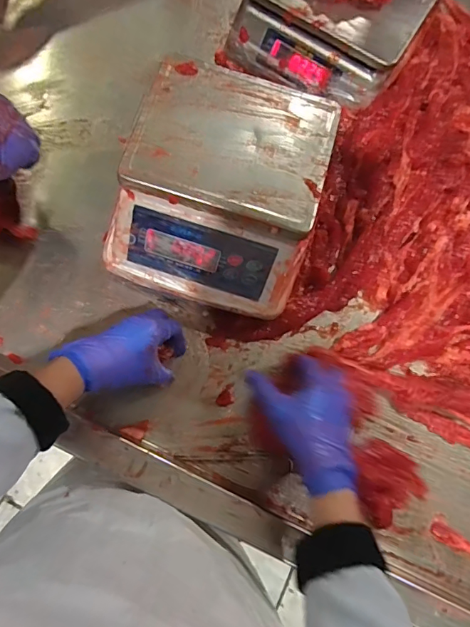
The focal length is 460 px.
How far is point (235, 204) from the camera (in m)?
0.47
